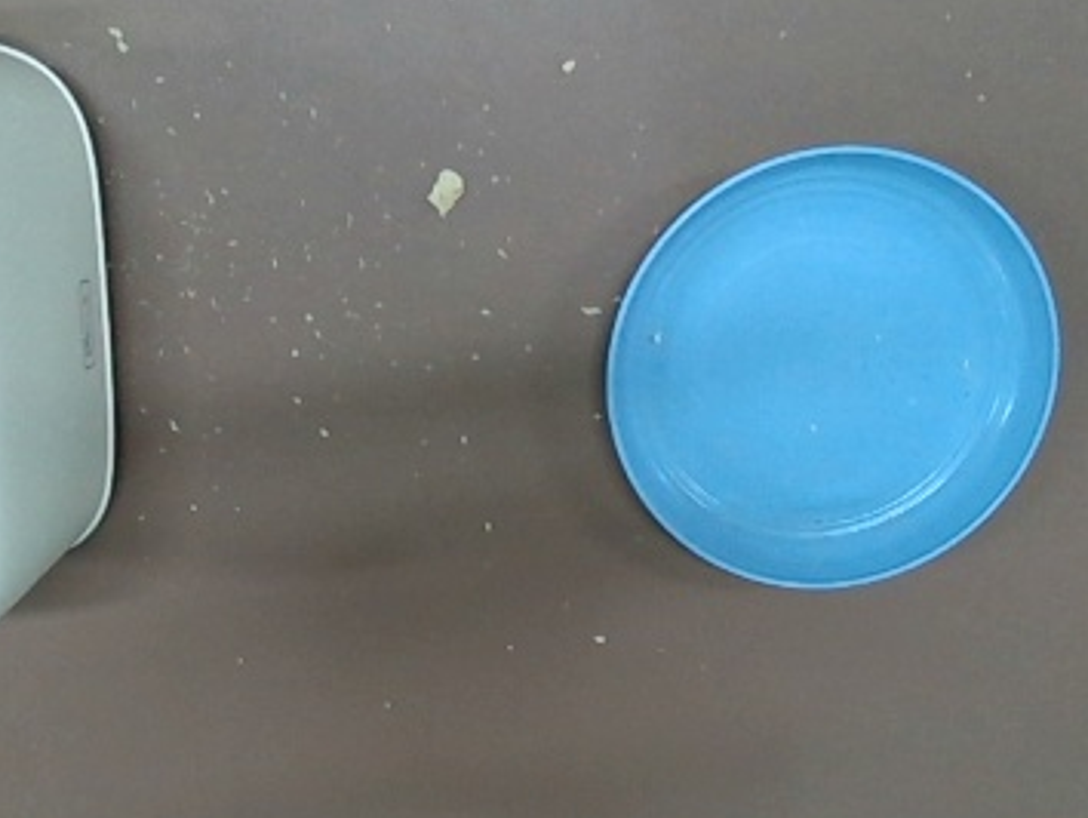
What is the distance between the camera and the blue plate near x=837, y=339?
537 millimetres

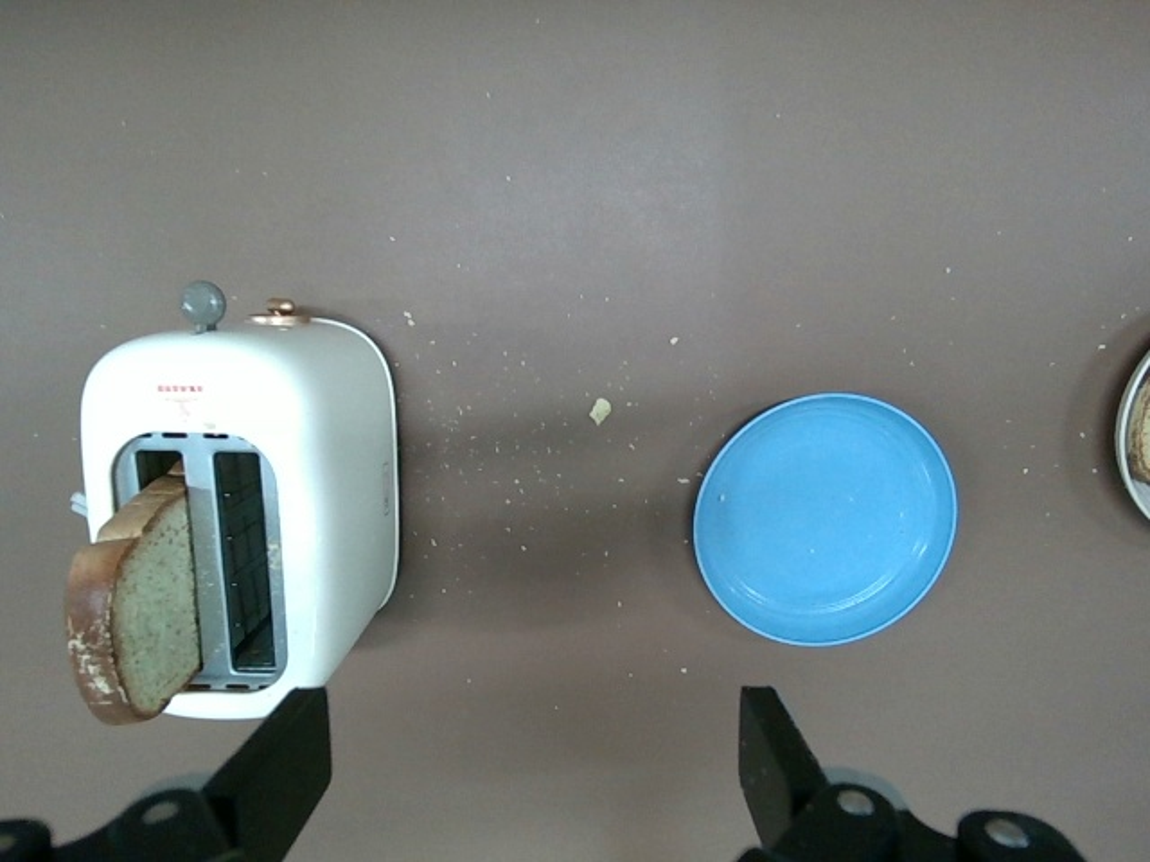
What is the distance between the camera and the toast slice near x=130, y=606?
324 millimetres

